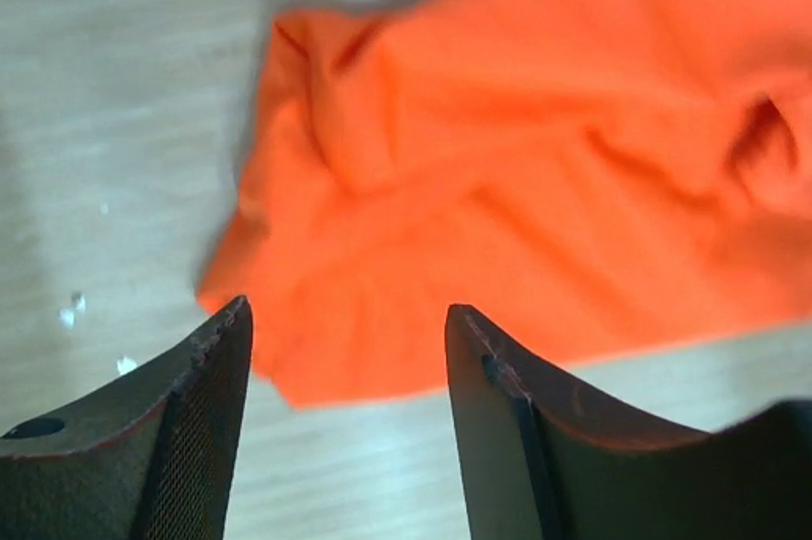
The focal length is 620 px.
Are the gripper fingertips closer than 20 inches to the orange cloth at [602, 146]? Reply YES or NO. Answer: YES.
